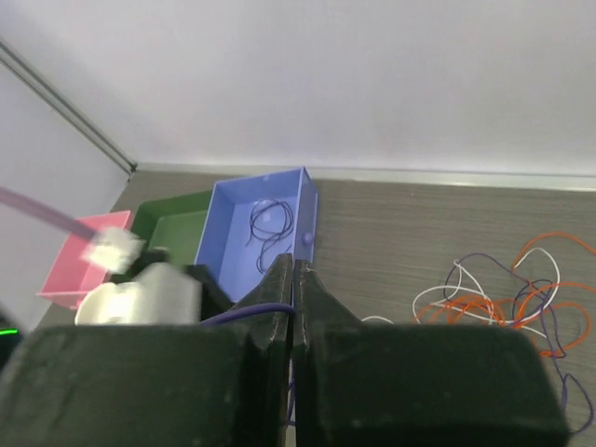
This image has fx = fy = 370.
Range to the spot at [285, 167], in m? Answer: Looks like 0.720 metres.
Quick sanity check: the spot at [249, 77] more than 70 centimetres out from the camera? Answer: no
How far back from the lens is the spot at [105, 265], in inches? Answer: Depth: 7.2 inches.
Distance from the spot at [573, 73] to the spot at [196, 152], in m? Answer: Close to 0.659 metres.
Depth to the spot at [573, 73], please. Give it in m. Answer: Estimated at 0.388 metres.
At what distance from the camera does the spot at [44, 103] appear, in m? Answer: I'd say 0.755 metres.
